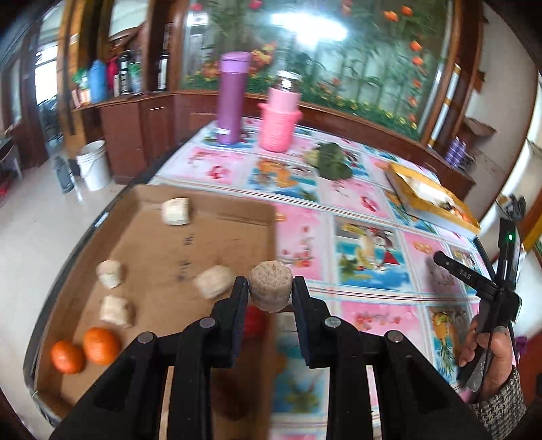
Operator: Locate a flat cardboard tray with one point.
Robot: (163,257)
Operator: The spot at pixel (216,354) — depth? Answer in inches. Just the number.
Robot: 2.4
